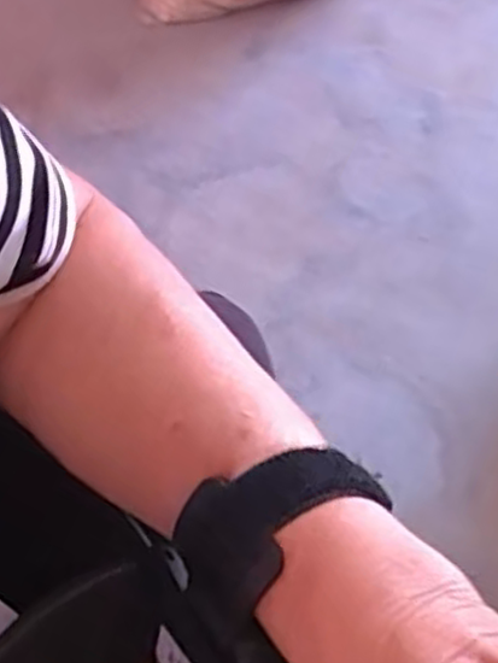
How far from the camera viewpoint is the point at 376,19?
1209mm

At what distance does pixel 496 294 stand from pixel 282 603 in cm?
78.9

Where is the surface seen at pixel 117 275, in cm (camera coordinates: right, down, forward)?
(-4.9, -2.1, 30.3)

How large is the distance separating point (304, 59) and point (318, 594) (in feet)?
3.299

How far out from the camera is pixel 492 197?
3.428ft

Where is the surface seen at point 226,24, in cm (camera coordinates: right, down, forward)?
(-3.2, -43.0, 112.2)

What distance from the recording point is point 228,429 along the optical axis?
0.265 m

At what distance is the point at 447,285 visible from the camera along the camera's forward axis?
971mm

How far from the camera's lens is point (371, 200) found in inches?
40.07

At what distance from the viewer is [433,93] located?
3.709 feet

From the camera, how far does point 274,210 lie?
1015mm

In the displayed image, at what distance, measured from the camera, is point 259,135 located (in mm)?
1060

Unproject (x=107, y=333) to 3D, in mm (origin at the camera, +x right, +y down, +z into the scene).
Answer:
(-50, 0, 289)

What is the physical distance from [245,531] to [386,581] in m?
0.040

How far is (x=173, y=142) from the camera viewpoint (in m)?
1.115
